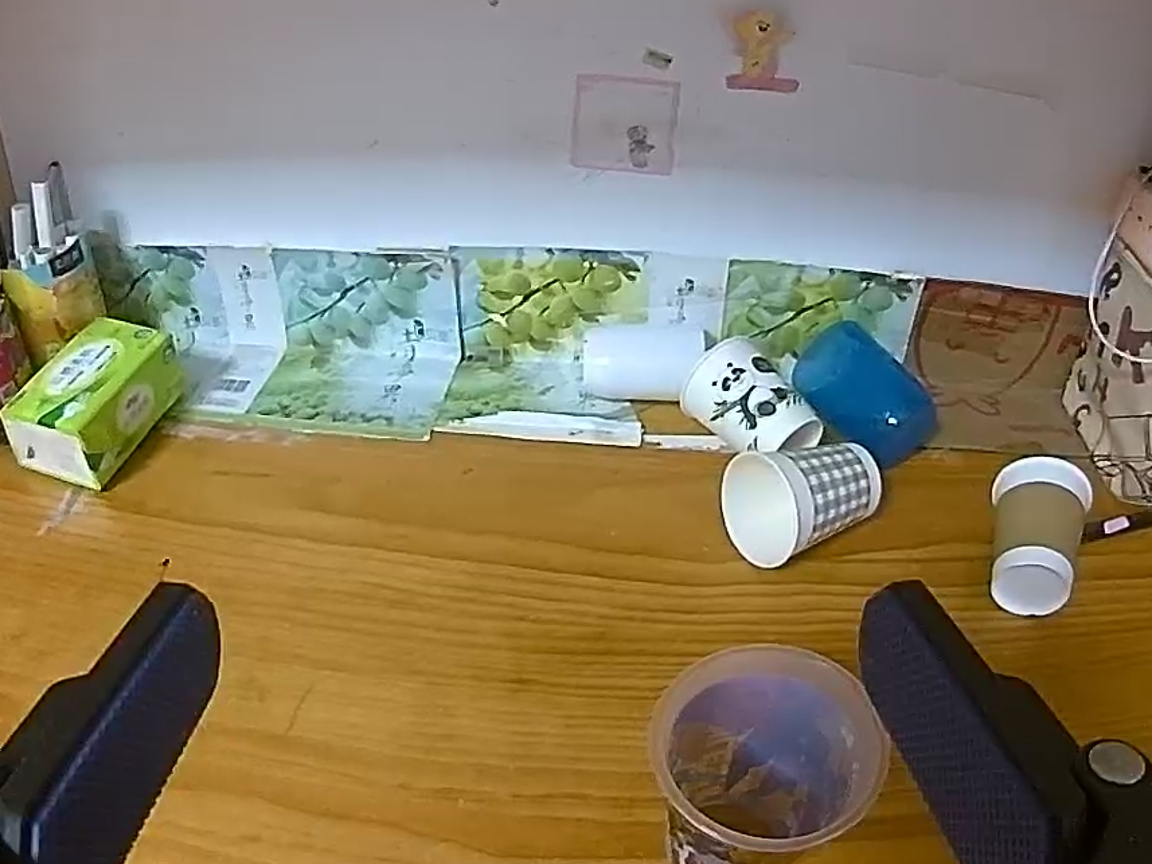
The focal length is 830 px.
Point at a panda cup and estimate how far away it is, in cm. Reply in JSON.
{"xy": [752, 394], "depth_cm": 54.0}
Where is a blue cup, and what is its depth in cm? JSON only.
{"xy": [866, 394], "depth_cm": 54.9}
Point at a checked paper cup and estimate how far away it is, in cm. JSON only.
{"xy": [799, 501], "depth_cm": 44.8}
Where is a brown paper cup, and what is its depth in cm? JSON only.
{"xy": [1041, 535], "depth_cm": 42.0}
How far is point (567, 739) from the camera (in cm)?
39.0
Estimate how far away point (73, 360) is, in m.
0.57
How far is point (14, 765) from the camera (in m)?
0.07
